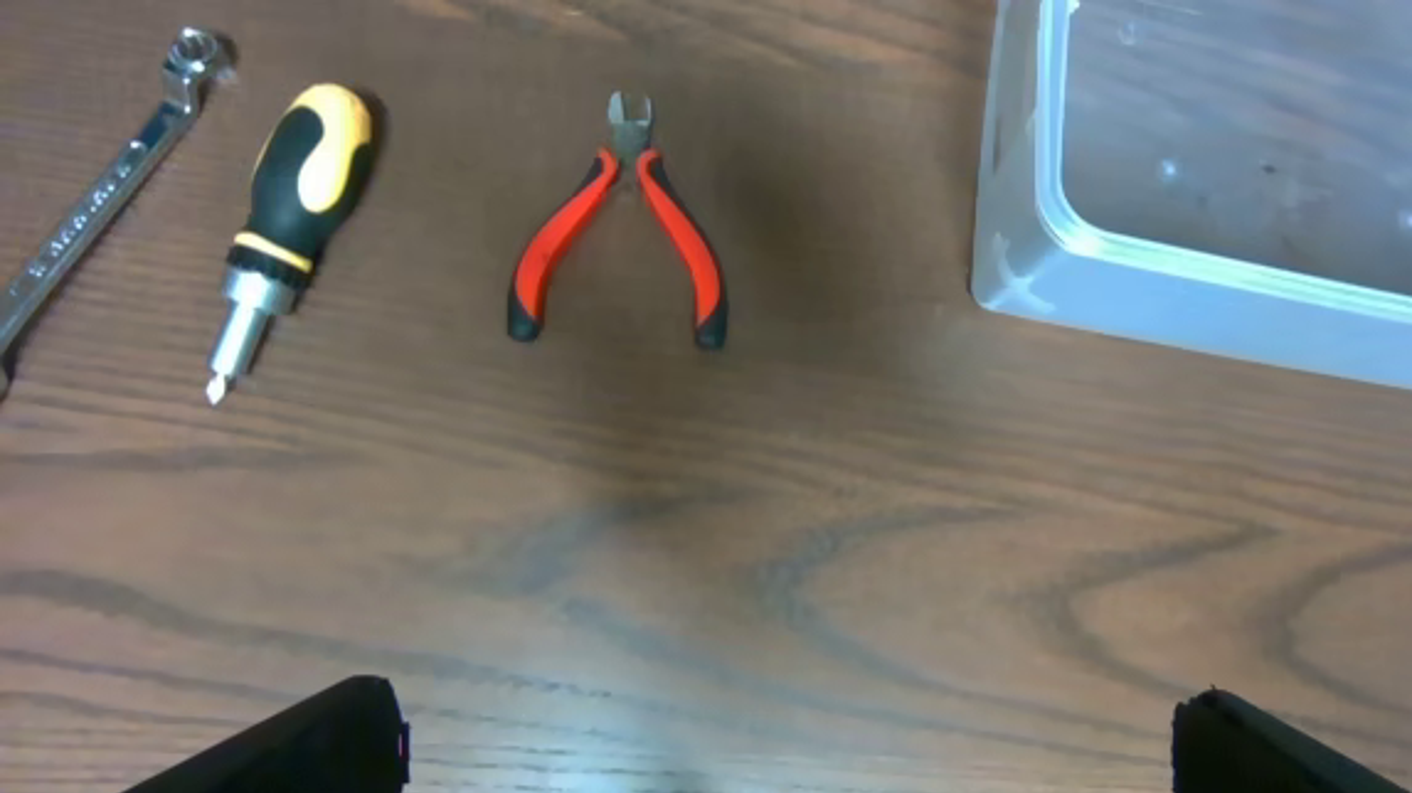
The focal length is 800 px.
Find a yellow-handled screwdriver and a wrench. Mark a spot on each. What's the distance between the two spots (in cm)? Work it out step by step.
Yellow-handled screwdriver: pixel (314, 161), depth ~ 27.6 cm
Wrench: pixel (200, 50), depth ~ 29.6 cm
Difference in the image plane ~ 7.4 cm
Depth difference = 29.6 - 27.6 = 2.0 cm
Straight-line distance = sqrt(difference in the image plane**2 + depth difference**2) = sqrt(7.4**2 + 2.0**2) = 7.7 cm
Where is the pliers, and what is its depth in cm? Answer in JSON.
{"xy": [632, 131], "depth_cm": 32.0}
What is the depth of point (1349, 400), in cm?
34.7
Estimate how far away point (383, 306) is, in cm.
29.7
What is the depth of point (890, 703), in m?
0.300
